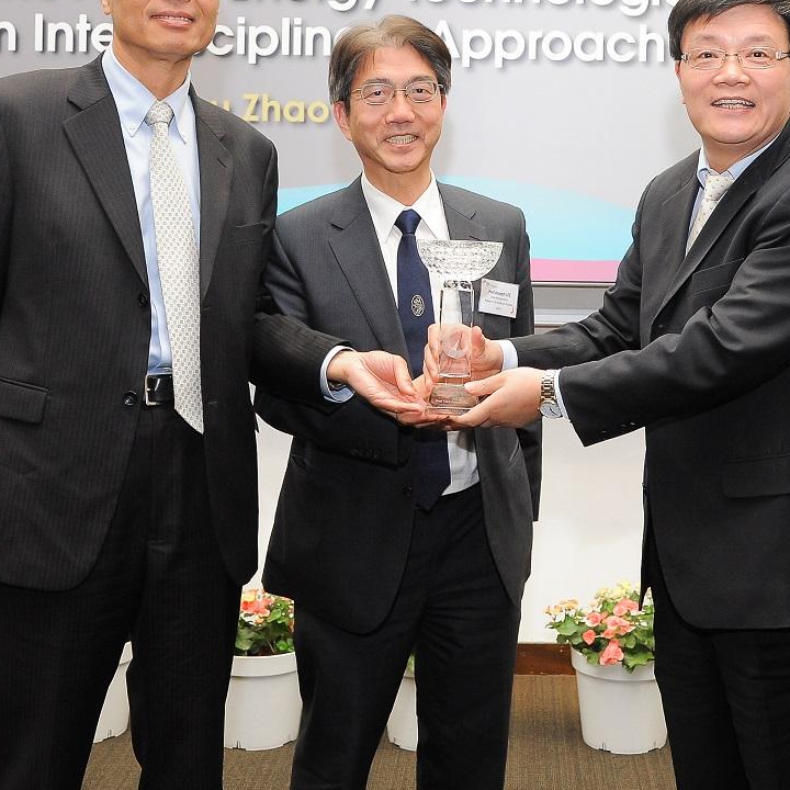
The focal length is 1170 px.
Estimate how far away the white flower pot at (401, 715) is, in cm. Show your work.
Opposite edges: (410, 669), (410, 752)
Physical span ≈ 25.5 cm
Span in pixels = 752 - 669 = 83 px
Distance = focal length * physical span / span in pixels = 1170 * 25.5 / 83 = 359.5 cm
